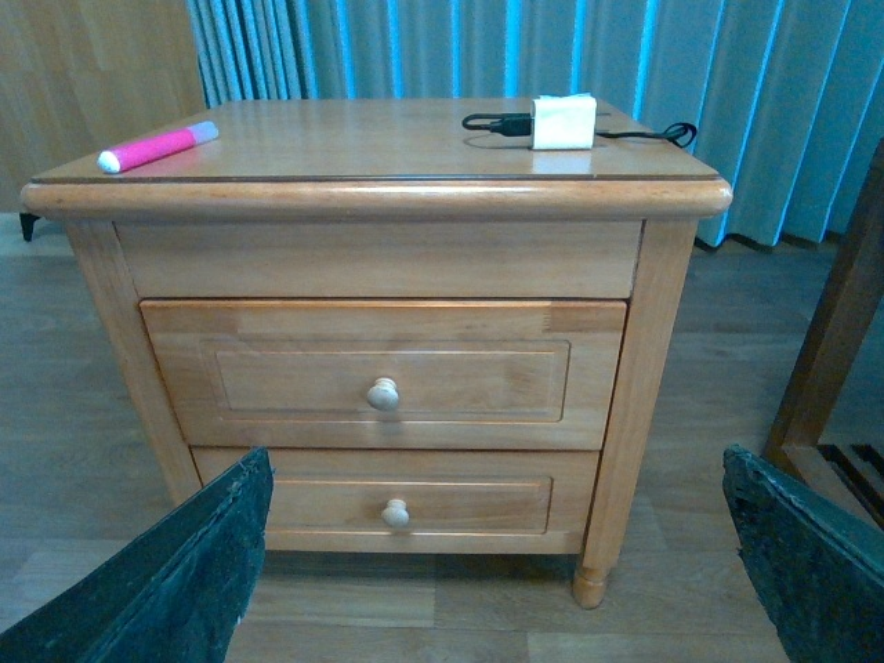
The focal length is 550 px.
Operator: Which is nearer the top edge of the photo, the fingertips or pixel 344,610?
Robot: The fingertips are closer to the top edge than pixel 344,610.
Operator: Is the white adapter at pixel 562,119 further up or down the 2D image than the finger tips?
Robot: In the 2D image, the white adapter at pixel 562,119 appears further up.
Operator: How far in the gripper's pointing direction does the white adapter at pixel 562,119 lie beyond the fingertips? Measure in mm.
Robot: Something like 374 mm.
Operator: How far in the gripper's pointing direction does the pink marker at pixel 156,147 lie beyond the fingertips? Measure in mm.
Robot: Something like 355 mm.
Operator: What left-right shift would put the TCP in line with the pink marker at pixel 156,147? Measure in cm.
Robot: 22.7 cm to the left to line up with the pink marker at pixel 156,147.
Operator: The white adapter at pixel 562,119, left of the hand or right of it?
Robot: I'd say right.
